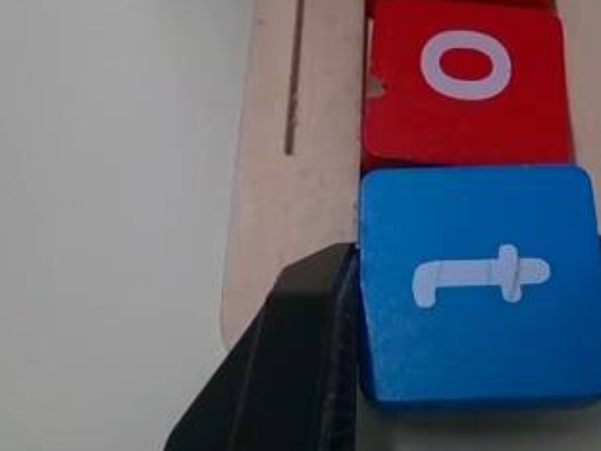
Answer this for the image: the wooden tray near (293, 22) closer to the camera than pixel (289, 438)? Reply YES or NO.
NO
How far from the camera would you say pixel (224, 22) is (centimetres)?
13.8 centimetres
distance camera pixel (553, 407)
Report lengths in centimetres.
8.9 centimetres
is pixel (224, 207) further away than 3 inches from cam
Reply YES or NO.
YES
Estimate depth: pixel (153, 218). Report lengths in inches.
4.9 inches
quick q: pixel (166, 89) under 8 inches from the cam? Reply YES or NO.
YES
